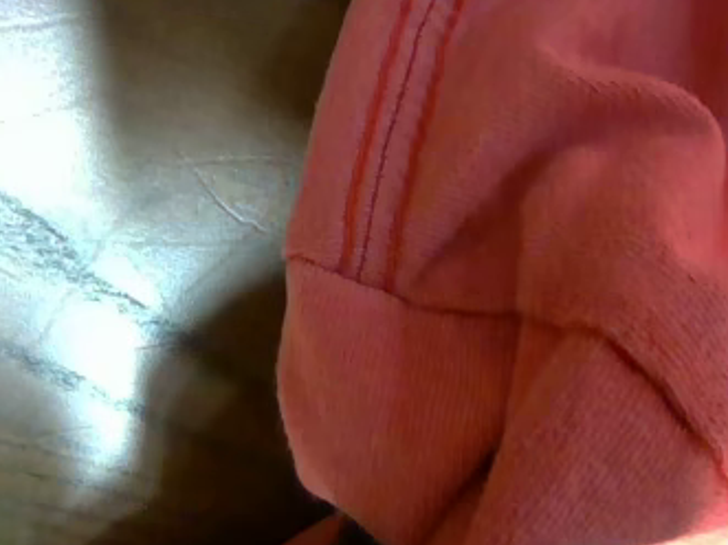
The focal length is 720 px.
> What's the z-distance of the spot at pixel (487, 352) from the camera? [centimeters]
10.0 cm.
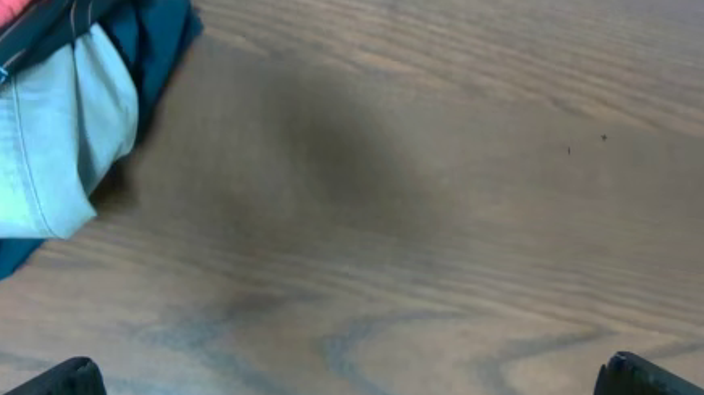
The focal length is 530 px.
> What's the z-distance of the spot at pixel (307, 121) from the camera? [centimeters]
40.1 cm.
